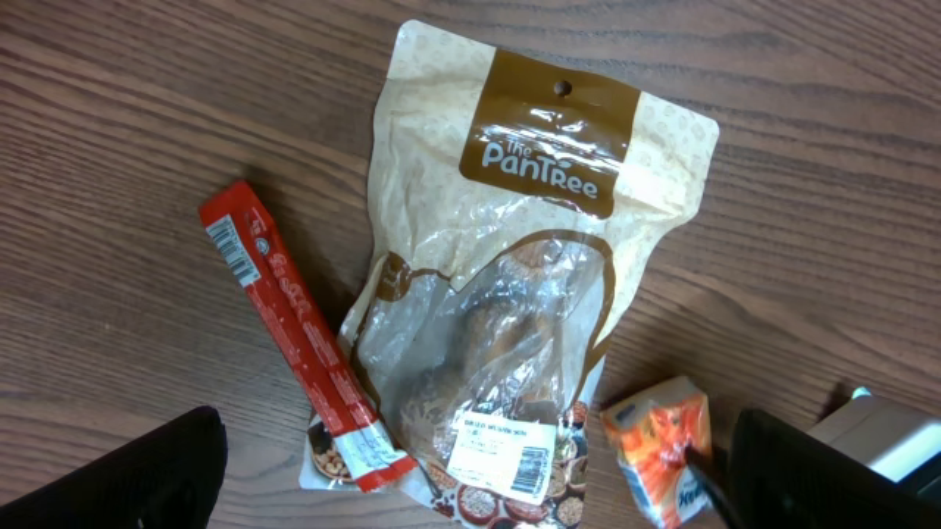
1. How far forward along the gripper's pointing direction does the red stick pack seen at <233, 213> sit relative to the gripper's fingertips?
13.0 centimeters more.
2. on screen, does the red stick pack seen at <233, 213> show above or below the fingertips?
The red stick pack seen at <233, 213> appears above the fingertips in the picture.
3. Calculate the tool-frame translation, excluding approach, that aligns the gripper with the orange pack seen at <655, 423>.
Move the gripper 9.3 centimeters to the right and 10.5 centimeters down.
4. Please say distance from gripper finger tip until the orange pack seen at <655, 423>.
It's 17.9 centimeters.
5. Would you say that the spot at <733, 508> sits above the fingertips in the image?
No.
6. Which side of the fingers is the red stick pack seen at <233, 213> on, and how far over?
10.7 centimeters to the left or so.
